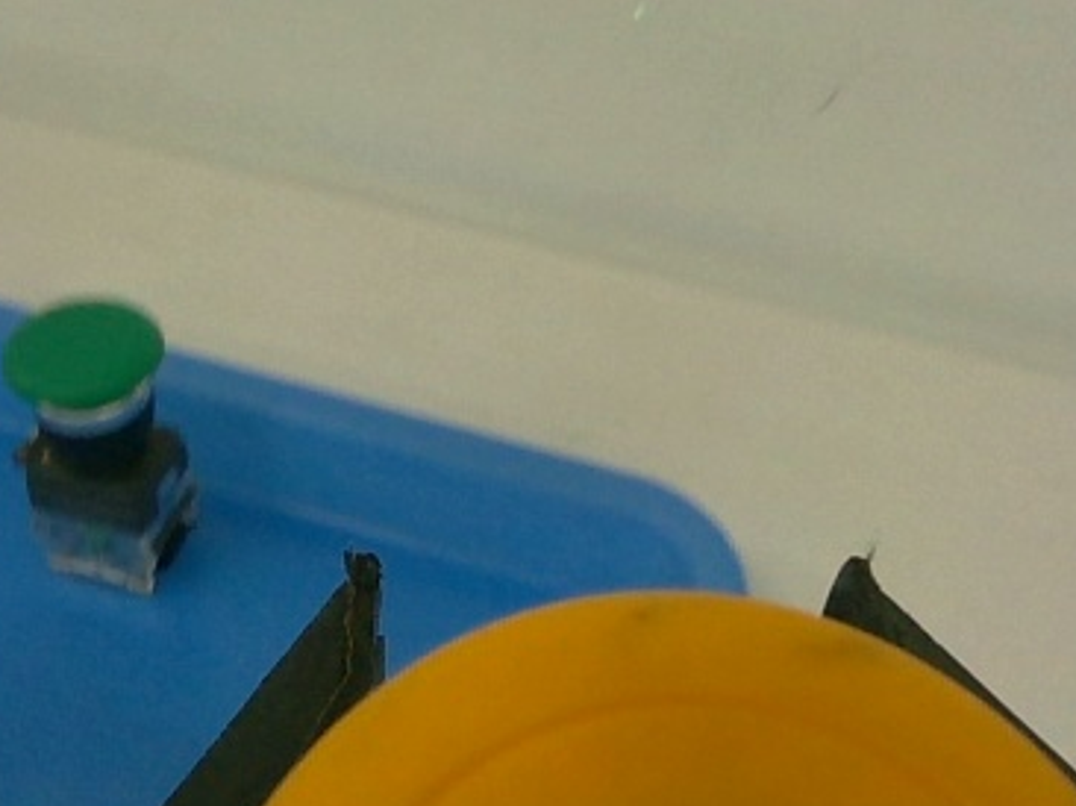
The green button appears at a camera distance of 0.278 m.
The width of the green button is 0.037 m.
